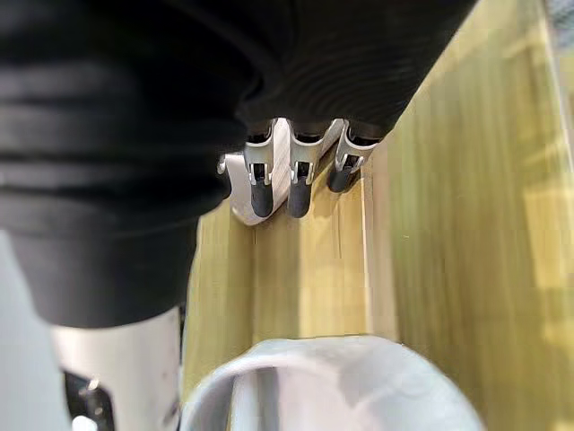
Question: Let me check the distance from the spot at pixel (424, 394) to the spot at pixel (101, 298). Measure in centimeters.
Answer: 11.0 cm

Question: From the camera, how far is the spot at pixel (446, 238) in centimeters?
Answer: 16.0 cm

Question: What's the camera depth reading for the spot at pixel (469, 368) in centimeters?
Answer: 14.2 cm

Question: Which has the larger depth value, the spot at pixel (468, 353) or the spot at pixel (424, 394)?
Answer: the spot at pixel (468, 353)

